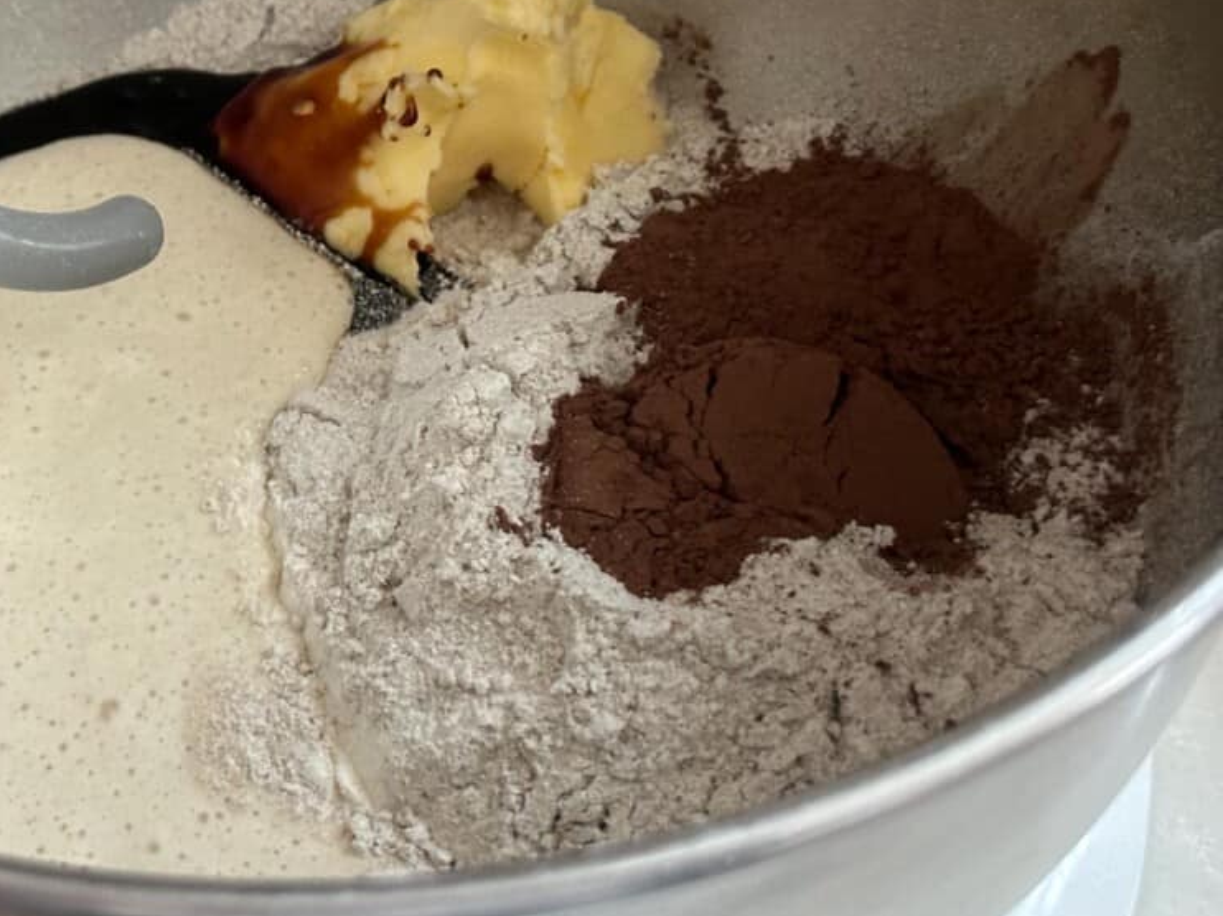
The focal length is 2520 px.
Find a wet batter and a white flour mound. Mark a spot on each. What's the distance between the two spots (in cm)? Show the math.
Wet batter: pixel (89, 518), depth ~ 30.2 cm
White flour mound: pixel (567, 649), depth ~ 27.0 cm
Difference across the image ~ 5.6 cm
Depth difference = 30.2 - 27.0 = 3.2 cm
Straight-line distance = sqrt(difference across the image**2 + depth difference**2) = sqrt(5.6**2 + 3.2**2) = 6.4 cm
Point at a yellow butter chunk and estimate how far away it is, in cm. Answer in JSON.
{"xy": [449, 111], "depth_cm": 31.9}
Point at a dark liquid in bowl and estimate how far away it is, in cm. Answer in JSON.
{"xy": [42, 126], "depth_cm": 33.9}
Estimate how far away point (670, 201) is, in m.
0.316
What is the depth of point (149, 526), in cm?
30.1
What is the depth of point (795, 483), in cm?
27.6
